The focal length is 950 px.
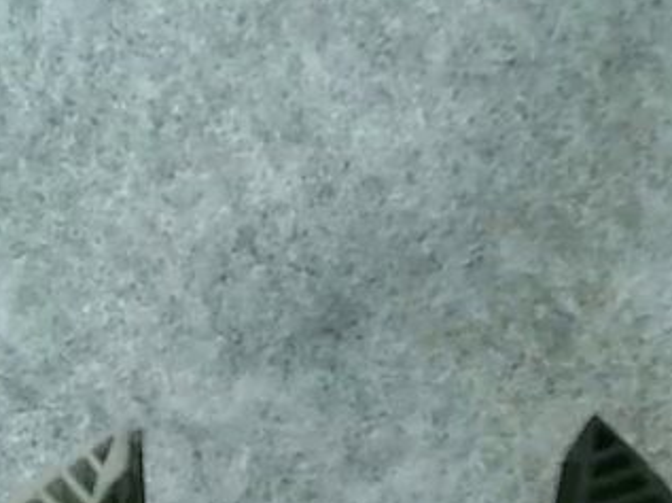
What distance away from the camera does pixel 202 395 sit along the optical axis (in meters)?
0.175

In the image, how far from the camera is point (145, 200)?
16.4cm

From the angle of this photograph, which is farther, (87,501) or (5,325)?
(5,325)

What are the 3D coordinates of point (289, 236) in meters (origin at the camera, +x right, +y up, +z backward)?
(-0.008, 0.003, -0.172)

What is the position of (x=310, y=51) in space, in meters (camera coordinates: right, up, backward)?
(-0.004, 0.033, -0.165)

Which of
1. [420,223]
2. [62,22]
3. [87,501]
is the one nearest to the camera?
[87,501]

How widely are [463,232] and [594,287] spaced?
0.098ft

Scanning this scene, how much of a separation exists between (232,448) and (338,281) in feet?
0.124

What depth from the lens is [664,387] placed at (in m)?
0.199

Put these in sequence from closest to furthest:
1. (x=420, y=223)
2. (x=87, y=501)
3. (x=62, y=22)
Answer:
(x=87, y=501), (x=62, y=22), (x=420, y=223)

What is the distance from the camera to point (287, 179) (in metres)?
0.169

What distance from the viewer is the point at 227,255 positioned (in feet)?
0.557

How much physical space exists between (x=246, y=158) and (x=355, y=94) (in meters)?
0.022

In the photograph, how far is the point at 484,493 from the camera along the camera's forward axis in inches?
7.64

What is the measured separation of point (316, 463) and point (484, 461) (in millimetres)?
34

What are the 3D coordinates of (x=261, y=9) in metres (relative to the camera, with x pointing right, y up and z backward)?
(-0.012, 0.040, -0.162)

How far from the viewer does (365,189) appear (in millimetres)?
173

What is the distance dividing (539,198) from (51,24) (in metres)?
0.092

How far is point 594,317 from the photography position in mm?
191

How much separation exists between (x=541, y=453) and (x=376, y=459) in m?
0.034

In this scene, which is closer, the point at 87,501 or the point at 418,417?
the point at 87,501

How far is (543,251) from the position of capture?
185 millimetres

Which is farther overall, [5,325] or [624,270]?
[624,270]
